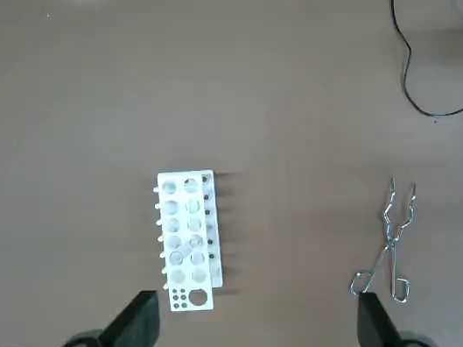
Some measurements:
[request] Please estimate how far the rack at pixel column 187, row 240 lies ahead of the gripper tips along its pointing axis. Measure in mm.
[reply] 372 millimeters forward.
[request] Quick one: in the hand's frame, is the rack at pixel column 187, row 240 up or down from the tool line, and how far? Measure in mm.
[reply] It's 83 millimeters down.
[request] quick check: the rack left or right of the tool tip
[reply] Left, I think.
